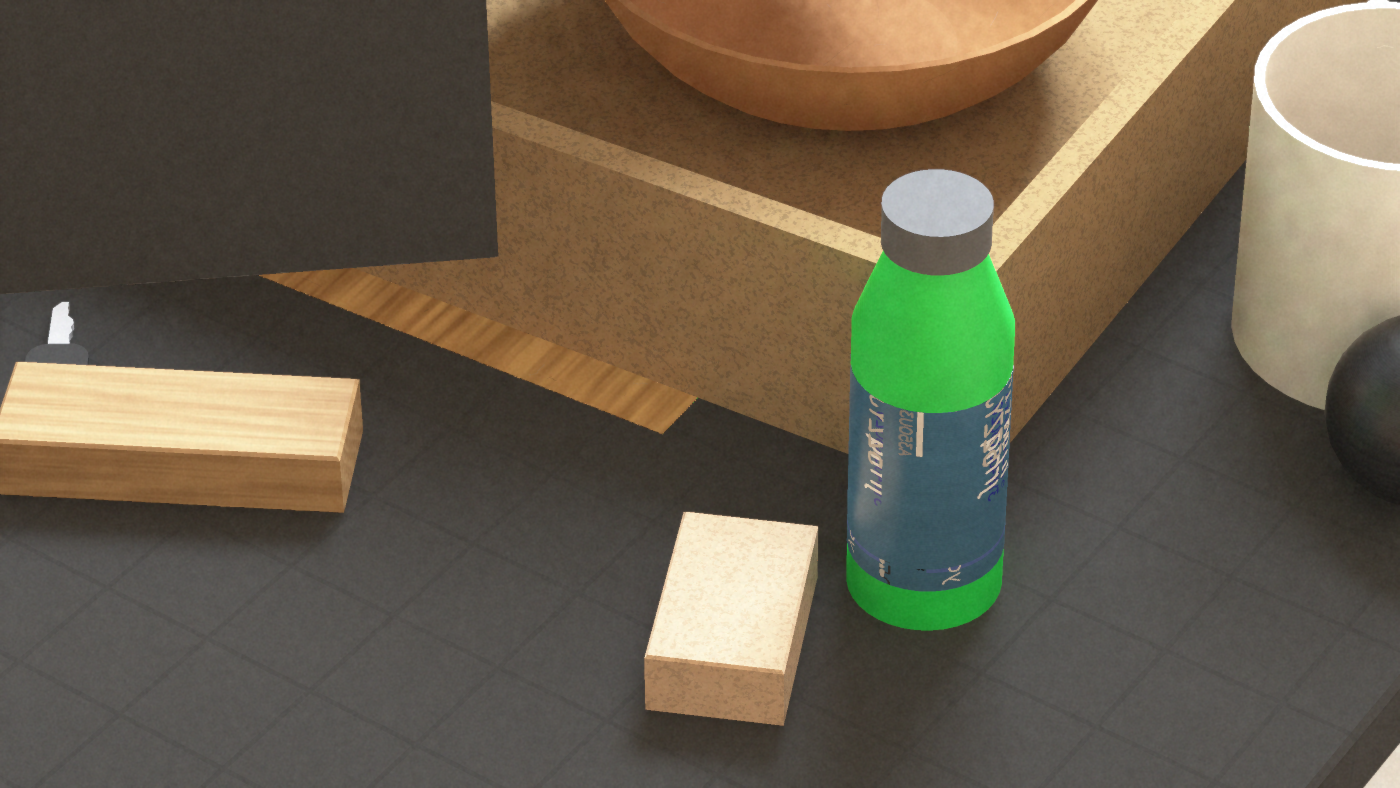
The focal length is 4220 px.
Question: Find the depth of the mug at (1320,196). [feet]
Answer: Somewhere near 4.0 ft.

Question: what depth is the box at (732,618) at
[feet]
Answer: Depth: 3.8 ft.

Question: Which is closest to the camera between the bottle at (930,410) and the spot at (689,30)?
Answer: The nearer one is the bottle at (930,410).

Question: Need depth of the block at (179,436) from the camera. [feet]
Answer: It's about 4.0 ft away.

